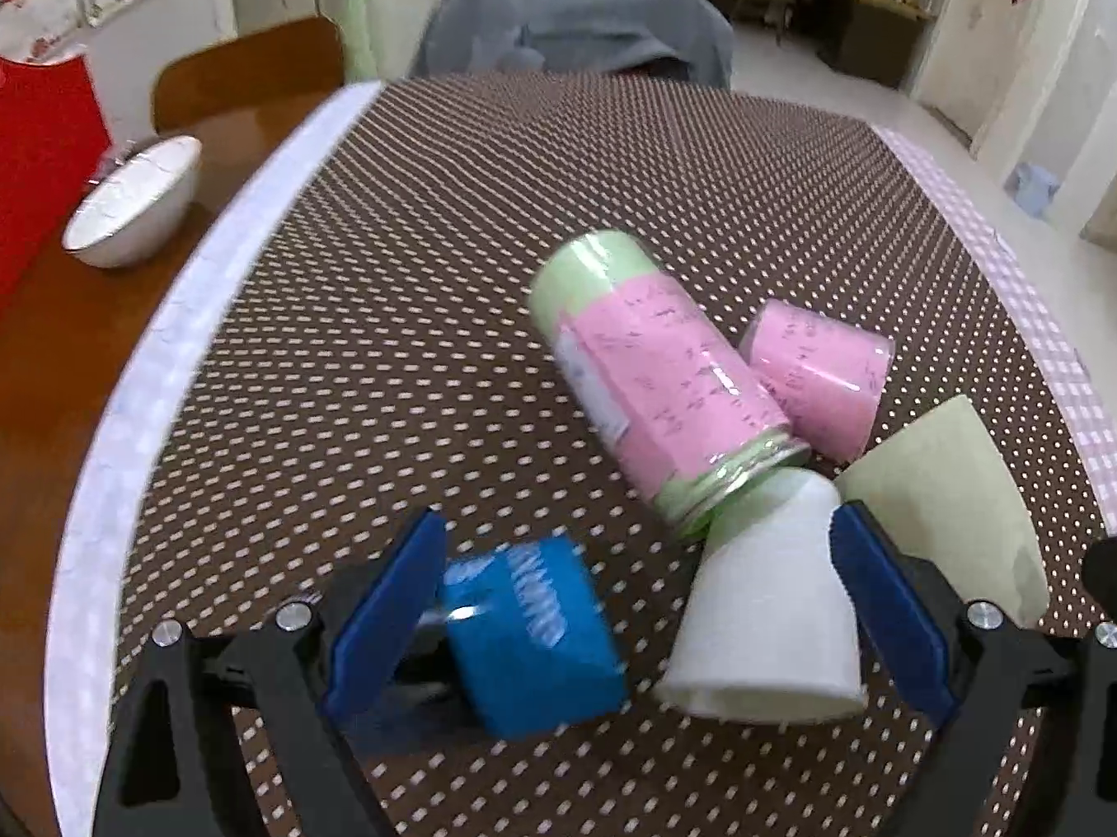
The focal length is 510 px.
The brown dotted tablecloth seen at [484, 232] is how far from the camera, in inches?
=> About 12.9 in from the camera.
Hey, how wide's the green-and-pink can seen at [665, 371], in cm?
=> roughly 6.5 cm
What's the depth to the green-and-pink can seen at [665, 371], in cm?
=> Depth: 19.5 cm.
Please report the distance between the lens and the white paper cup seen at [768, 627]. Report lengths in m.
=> Approximately 0.141 m.
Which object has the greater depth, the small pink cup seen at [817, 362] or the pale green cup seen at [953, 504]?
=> That would be the small pink cup.
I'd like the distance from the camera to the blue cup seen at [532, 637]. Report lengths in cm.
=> I'd estimate 13.3 cm.
